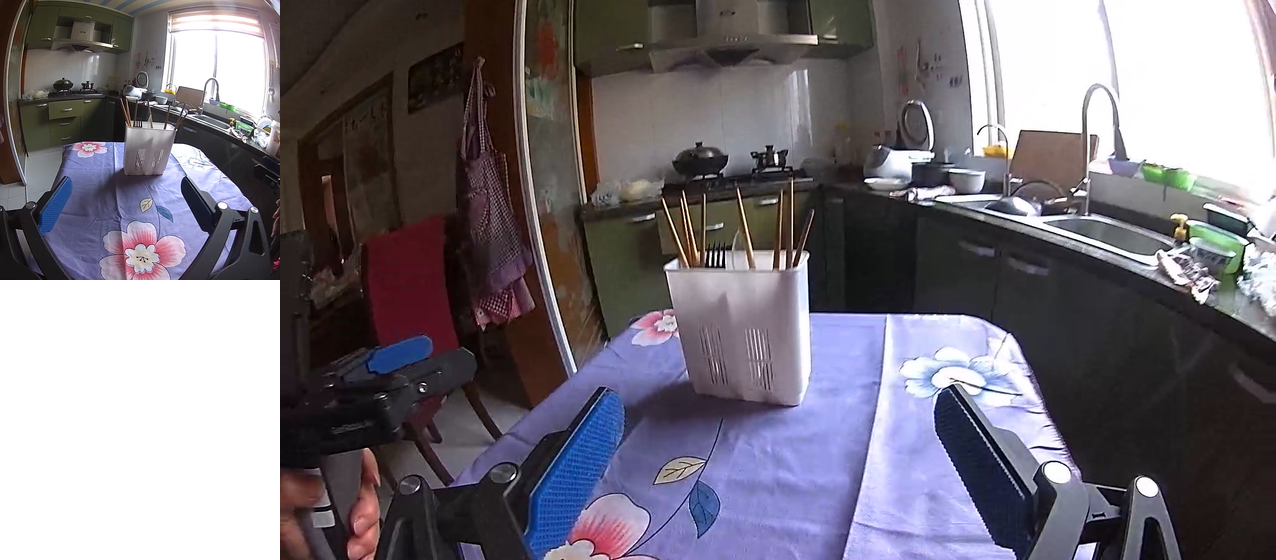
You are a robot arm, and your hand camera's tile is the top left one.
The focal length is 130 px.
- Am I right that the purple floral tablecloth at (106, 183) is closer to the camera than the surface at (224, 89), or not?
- Yes
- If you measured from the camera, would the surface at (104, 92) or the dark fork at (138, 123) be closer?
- The closer one is the dark fork at (138, 123).
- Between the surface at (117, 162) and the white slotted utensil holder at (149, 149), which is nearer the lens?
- The white slotted utensil holder at (149, 149), by the look of it.
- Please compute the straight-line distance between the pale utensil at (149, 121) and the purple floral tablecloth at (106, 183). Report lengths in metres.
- I get 0.223 meters.
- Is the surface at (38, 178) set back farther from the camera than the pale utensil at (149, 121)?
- Yes
